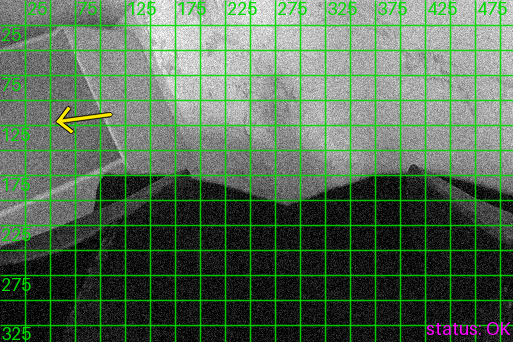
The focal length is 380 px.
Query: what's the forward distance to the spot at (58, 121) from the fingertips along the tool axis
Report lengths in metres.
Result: Around 0.066 metres forward.
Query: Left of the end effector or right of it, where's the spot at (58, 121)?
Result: Should be left.
